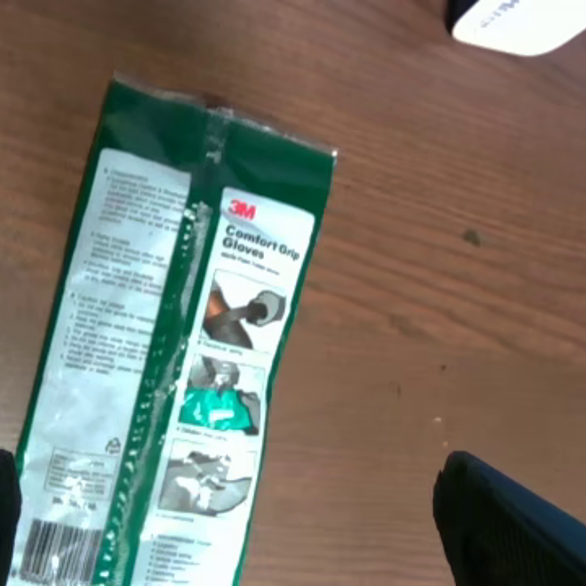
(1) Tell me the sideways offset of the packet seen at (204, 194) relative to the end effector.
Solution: Left 1.0 centimetres
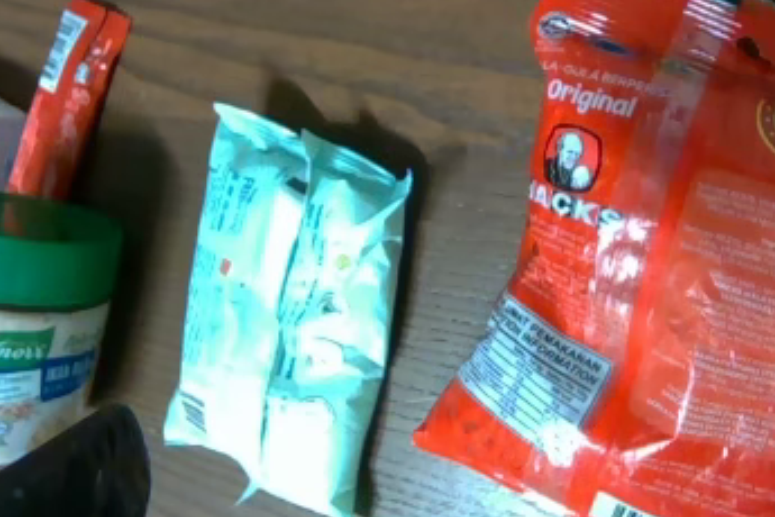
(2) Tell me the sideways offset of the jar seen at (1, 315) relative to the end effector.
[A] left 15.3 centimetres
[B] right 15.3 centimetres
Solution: [A]
